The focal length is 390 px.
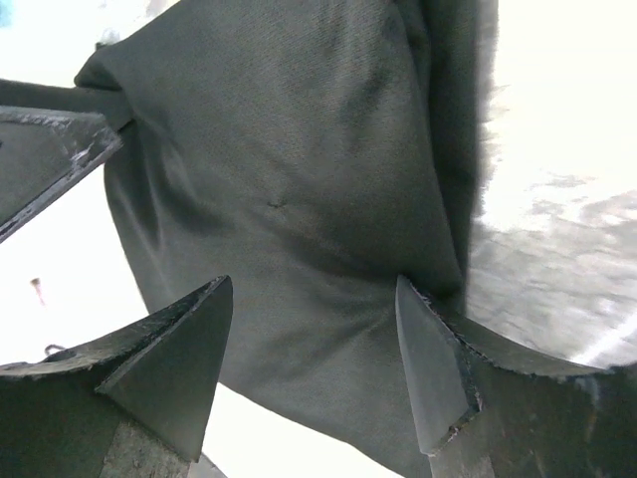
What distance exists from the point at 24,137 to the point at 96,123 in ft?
0.074

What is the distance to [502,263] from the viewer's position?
0.420 feet

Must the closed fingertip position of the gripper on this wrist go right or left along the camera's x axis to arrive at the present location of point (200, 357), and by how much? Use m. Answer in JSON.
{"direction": "left", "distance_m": 0.031}

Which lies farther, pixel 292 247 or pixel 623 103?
pixel 292 247

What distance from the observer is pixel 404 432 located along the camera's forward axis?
6.67 inches

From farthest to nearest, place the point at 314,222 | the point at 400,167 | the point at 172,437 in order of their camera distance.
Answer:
the point at 314,222, the point at 400,167, the point at 172,437

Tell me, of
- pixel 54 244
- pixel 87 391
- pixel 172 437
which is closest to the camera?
pixel 87 391

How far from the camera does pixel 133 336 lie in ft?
0.290

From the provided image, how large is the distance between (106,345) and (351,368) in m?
0.111

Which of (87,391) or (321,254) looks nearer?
(87,391)

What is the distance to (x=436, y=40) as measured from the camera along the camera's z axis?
0.113 meters

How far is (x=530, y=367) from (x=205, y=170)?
15.3 cm

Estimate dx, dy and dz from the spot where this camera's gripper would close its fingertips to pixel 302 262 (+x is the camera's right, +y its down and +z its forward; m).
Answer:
(-0.005, -0.008, 0.014)

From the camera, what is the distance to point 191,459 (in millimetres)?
106

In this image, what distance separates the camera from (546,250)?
0.117 meters

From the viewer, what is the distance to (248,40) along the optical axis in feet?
0.430

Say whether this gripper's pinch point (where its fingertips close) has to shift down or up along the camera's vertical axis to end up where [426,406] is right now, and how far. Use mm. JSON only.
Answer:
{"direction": "down", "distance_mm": 26}

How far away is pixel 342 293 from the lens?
15.9 cm

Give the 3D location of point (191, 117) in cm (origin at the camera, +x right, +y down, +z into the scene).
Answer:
(-5.8, -5.2, 16.8)

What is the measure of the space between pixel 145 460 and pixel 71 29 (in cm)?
27.5

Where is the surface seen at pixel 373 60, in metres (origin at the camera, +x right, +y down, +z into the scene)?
(0.013, -0.049, 0.108)

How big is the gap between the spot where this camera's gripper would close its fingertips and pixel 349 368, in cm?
4.8

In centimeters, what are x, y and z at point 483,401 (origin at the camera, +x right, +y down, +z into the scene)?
(2.6, 2.7, 6.5)

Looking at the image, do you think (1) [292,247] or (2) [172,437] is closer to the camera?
(2) [172,437]

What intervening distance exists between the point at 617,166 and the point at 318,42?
0.290 feet

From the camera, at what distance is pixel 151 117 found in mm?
195

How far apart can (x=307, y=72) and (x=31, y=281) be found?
0.772m
